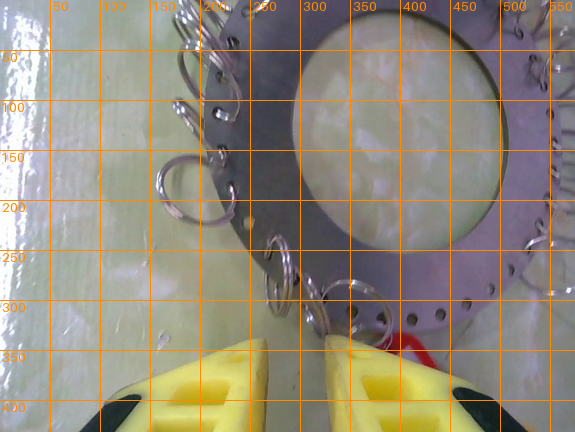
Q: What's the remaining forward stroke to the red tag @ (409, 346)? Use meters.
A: About 0.019 m
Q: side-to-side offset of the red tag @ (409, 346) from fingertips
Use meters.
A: 0.038 m right
